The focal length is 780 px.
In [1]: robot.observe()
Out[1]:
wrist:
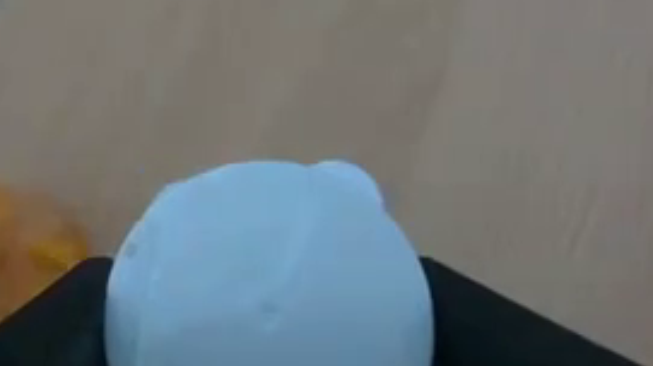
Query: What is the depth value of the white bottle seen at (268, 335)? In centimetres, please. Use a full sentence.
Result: The distance from the camera to the white bottle seen at (268, 335) is 8.8 cm.
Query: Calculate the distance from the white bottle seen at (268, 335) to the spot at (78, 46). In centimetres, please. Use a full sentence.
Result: The vector from the white bottle seen at (268, 335) to the spot at (78, 46) has a length of 12.8 cm.
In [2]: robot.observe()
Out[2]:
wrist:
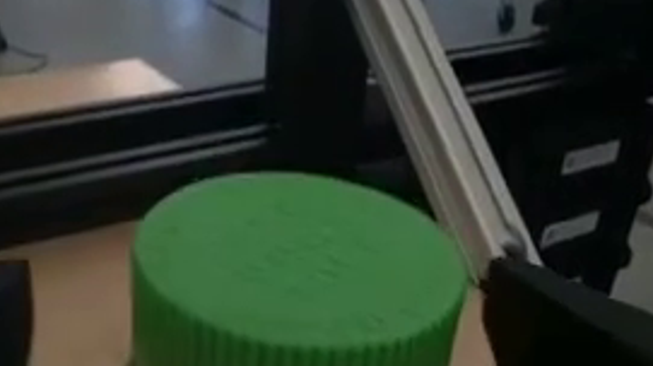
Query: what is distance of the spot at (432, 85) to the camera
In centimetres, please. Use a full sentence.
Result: The spot at (432, 85) lies at roughly 28.3 cm from the camera.
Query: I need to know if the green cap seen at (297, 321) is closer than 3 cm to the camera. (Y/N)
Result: N
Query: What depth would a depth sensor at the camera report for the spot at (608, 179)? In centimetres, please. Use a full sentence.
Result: The spot at (608, 179) has a depth from the camera of 45.2 cm.
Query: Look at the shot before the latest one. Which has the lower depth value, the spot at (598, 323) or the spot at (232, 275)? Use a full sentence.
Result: Between the spot at (598, 323) and the spot at (232, 275), the one that comes first in depth is the spot at (232, 275).
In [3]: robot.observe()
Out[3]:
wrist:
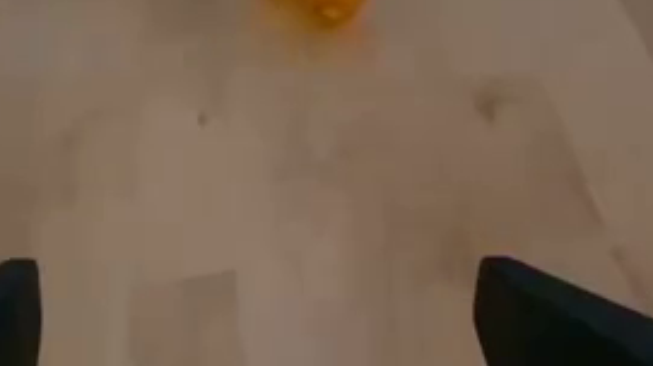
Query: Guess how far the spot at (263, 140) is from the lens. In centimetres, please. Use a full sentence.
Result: In this image, the depth of the spot at (263, 140) is roughly 36.4 cm.
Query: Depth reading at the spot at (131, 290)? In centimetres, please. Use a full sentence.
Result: Measured from the camera, the spot at (131, 290) is 32.1 cm away.
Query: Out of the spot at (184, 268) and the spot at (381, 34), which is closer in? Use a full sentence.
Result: Comparing how far the spot at (184, 268) and the spot at (381, 34) are from the camera, the nearer is the spot at (184, 268).
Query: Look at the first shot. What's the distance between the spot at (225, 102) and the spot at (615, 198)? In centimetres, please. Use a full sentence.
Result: The distance of the spot at (225, 102) from the spot at (615, 198) is about 8.7 cm.
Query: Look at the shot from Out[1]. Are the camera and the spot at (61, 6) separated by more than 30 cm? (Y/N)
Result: N
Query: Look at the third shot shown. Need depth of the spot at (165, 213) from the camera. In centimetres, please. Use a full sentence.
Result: The z-distance from the camera to the spot at (165, 213) is 34.4 cm.
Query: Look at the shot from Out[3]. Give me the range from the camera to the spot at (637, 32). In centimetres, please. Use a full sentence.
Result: From the lens, the spot at (637, 32) is about 37.6 cm away.
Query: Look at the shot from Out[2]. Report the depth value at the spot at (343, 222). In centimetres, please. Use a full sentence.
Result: The spot at (343, 222) lies at roughly 10.7 cm from the camera.
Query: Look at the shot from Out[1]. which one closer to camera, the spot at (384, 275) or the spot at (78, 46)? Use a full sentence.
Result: Comparing the spot at (384, 275) and the spot at (78, 46), the smaller distance from the camera belongs to the spot at (384, 275).
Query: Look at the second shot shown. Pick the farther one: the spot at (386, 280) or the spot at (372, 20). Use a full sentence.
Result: As for the spot at (386, 280) and the spot at (372, 20), the farther away is the spot at (372, 20).
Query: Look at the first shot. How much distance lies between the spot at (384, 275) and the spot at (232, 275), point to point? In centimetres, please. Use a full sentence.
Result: The estimated distance from the spot at (232, 275) to the spot at (384, 275) is 1.8 cm.
